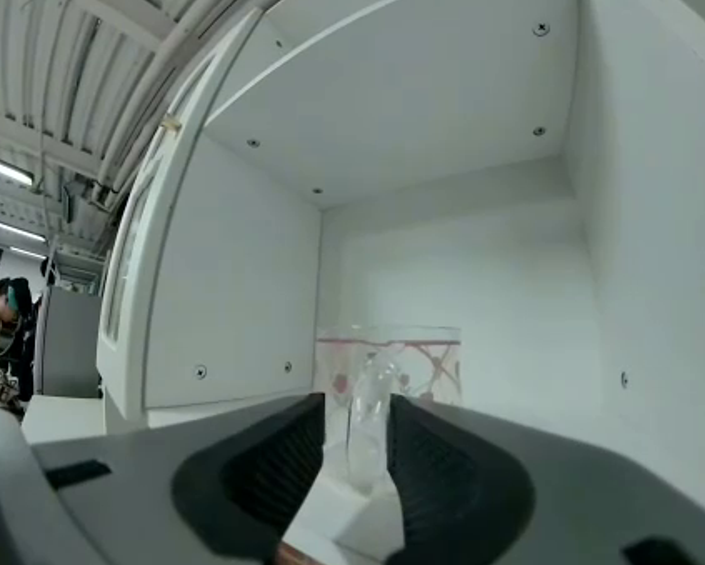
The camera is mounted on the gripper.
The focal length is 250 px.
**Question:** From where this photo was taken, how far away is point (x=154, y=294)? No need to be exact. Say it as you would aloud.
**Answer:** twenty centimetres

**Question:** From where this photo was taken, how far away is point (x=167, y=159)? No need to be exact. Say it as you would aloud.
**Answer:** twenty-three centimetres

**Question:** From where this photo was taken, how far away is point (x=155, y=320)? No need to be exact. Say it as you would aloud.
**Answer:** twenty centimetres

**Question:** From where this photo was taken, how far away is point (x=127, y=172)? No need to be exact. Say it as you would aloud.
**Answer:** one hundred fifty-eight centimetres

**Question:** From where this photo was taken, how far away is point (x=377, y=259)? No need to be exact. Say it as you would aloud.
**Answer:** thirty-seven centimetres

